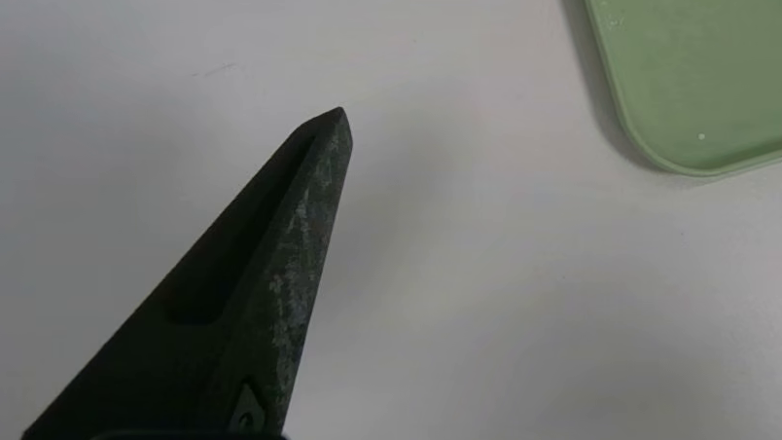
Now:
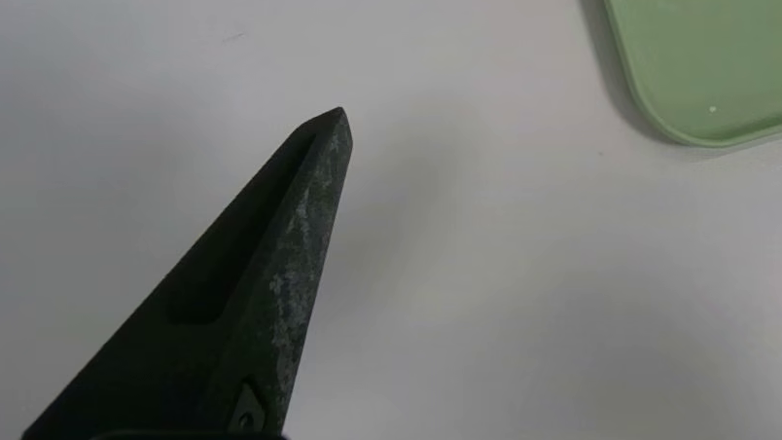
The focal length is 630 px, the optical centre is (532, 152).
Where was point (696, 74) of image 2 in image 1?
[685, 100]
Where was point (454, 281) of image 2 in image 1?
[442, 308]
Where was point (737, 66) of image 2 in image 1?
[726, 92]
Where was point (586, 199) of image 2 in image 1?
[573, 225]
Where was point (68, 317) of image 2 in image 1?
[59, 343]
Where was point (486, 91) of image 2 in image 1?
[475, 118]
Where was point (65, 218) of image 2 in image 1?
[57, 244]
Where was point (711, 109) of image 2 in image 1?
[699, 135]
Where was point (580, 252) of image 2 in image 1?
[567, 279]
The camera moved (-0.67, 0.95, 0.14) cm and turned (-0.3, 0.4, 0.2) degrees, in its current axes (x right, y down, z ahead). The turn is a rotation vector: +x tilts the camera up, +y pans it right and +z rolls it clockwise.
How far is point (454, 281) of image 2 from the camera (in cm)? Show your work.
Same point in image 1: (442, 308)
Lens distortion: small
Without the rotation = (442, 308) rotated by (0.3, -0.4, -0.2) degrees = (438, 305)
Parallax in y = 305 - 281 = 24 px
Pixels from centre = 305 - 152 = 153 px
Depth = (focal length * move down - pixels from centre * move ahead) / parallax = (630 * 0.95 - 153 * 0.14) / 24 = (598.5 - 21.42) / 24 = 577.08 / 24 = 24.0 cm
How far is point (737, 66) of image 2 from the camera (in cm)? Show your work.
Same point in image 1: (726, 92)
Lens distortion: small
Without the rotation = (726, 92) rotated by (0.3, -0.4, -0.2) degrees = (721, 88)
Parallax in y = 88 - 66 = 22 px
Pixels from centre = 88 - 152 = -64 px
Depth = (focal length * move down - pixels from centre * move ahead) / parallax = (630 * 0.95 - (-64) * 0.14) / 22 = (598.5 - (-8.96)) / 22 = 607.46 / 22 = 27.6 cm
